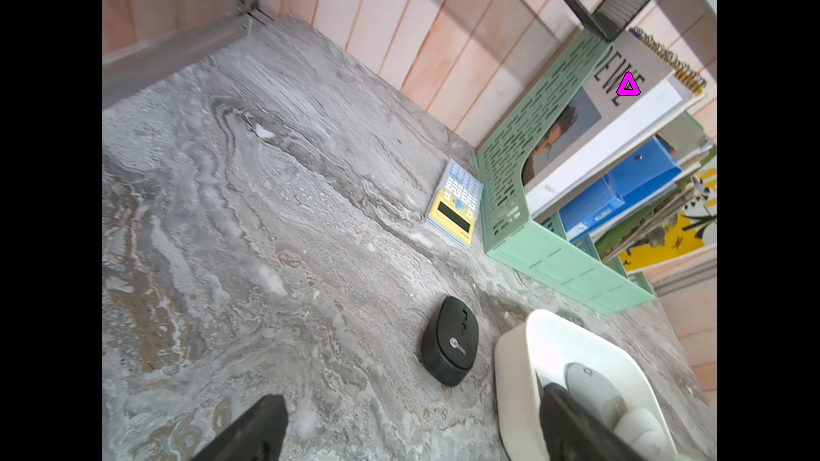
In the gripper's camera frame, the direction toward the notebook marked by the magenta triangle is up.
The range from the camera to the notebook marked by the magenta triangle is 308 mm.
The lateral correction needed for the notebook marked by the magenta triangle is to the right.
